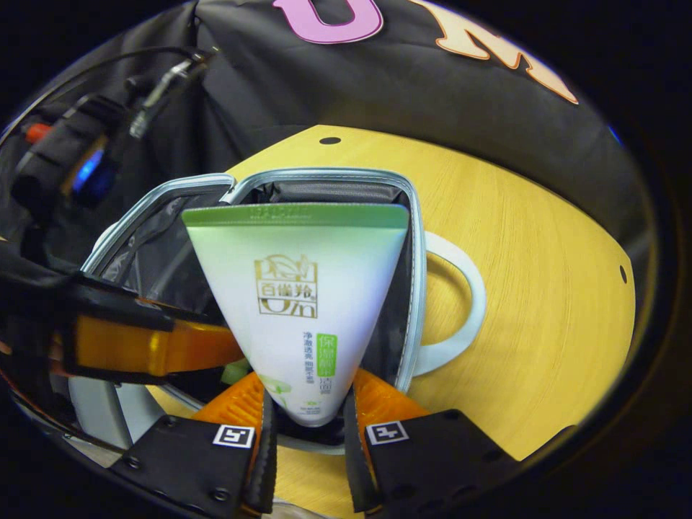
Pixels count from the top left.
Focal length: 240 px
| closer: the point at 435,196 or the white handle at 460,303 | the white handle at 460,303 |
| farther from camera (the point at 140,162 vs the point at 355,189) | the point at 140,162 |
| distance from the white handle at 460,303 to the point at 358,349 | 23 cm |
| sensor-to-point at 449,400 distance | 18 cm |
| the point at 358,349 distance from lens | 8 cm |
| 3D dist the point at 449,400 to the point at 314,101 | 81 cm |
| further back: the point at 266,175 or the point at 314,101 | the point at 314,101 |
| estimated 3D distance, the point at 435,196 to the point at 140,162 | 105 cm |
